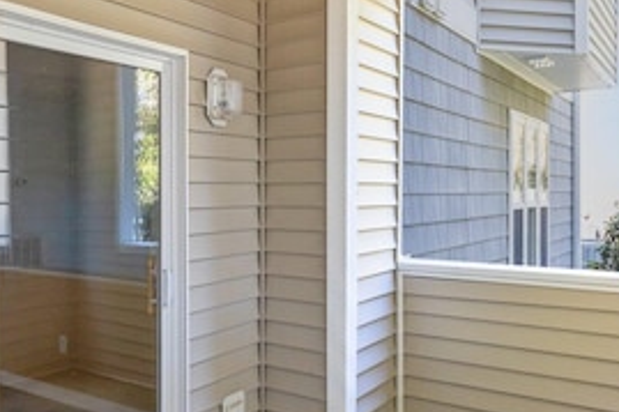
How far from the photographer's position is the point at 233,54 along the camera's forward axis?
3130mm

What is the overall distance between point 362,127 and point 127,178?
4.09ft

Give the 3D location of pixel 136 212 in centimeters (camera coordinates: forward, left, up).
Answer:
(263, 73, -3)

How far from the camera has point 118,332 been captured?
101 inches

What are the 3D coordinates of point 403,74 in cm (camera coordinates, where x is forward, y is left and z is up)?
(378, -52, 77)

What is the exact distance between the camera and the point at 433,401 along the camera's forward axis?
3.55m

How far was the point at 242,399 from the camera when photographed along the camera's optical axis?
321 cm

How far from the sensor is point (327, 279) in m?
3.16

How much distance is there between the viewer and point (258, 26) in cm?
332

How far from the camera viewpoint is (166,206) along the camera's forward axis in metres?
2.75

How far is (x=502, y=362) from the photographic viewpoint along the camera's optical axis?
3340mm

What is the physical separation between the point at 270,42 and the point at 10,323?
6.28 feet

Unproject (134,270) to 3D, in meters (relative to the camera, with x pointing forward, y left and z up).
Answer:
(2.63, 0.74, -0.27)

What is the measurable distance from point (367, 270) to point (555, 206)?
504 cm

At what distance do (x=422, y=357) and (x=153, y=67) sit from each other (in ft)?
6.86

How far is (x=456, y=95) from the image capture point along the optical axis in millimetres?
4781
